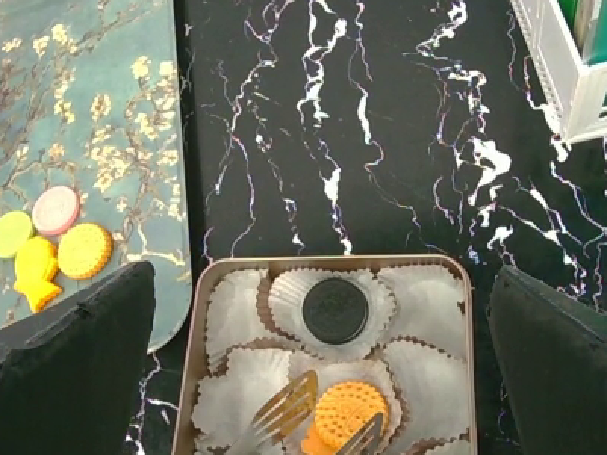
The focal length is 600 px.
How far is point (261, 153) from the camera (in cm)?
51.0
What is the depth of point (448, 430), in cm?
36.1
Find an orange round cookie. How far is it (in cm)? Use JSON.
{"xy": [344, 408], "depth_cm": 38.5}
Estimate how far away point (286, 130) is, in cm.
51.4
